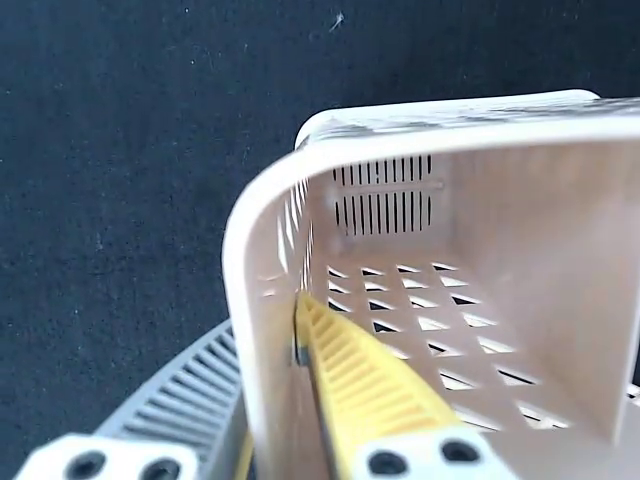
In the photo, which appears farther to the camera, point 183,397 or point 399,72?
point 399,72

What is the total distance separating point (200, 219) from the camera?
0.34 metres

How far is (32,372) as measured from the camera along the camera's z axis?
36.3cm

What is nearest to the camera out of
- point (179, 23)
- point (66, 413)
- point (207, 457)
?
point (207, 457)

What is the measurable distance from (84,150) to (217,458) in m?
0.30

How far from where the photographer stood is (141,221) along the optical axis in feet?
1.11

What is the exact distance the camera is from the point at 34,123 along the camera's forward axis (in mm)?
323

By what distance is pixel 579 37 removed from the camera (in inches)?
12.14

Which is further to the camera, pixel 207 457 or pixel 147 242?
pixel 147 242

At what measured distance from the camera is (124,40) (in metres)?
0.31

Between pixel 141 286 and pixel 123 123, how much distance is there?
121mm

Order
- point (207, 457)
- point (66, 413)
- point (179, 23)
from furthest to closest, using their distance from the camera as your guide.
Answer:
point (66, 413), point (179, 23), point (207, 457)

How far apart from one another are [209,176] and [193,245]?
0.05 meters

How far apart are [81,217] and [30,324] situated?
9.6 cm

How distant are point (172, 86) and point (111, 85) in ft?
0.14

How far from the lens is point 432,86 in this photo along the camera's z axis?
317 mm

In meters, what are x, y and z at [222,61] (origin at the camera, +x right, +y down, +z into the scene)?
(-0.059, -0.118, 0.313)

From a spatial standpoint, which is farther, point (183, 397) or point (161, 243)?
point (161, 243)

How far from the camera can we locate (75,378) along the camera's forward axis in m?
0.36

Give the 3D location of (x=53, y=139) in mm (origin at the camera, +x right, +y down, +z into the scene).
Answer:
(-182, -67, 326)

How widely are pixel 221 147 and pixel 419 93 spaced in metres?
0.14

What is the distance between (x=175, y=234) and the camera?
1.112 ft

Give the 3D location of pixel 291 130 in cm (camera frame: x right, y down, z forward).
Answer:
(-1.3, -7.4, 32.5)
